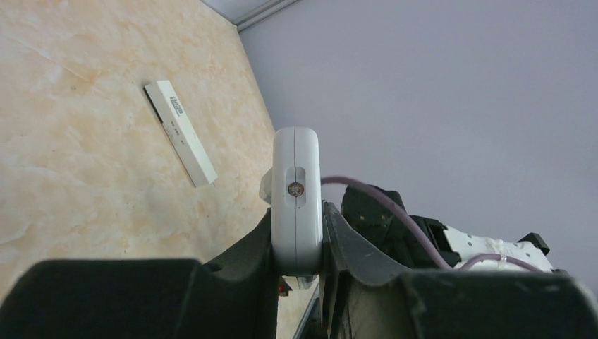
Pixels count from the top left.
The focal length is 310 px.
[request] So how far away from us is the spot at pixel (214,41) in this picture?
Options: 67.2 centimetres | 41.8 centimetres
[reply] 67.2 centimetres
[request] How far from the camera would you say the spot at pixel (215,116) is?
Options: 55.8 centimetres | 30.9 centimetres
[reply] 55.8 centimetres
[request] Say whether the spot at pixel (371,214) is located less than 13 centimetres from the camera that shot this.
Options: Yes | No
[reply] No
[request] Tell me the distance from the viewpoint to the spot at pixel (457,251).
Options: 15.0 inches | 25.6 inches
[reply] 15.0 inches
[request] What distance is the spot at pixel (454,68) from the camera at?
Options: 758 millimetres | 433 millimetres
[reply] 758 millimetres
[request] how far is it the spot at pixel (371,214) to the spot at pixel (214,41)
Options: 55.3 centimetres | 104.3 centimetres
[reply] 55.3 centimetres
